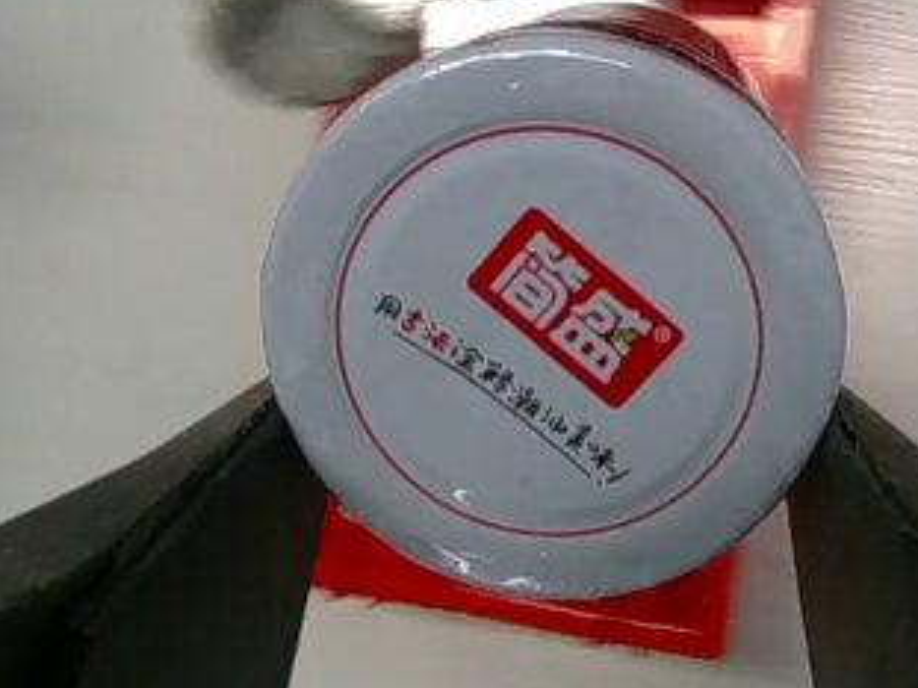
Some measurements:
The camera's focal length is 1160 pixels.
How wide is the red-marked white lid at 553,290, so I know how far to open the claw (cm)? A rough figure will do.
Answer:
6 cm.
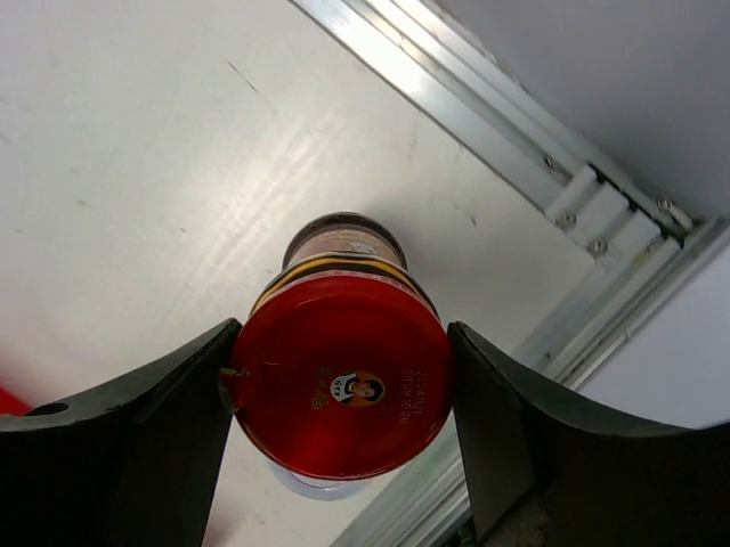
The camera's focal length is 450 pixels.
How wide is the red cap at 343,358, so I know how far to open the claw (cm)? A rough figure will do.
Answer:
6 cm.
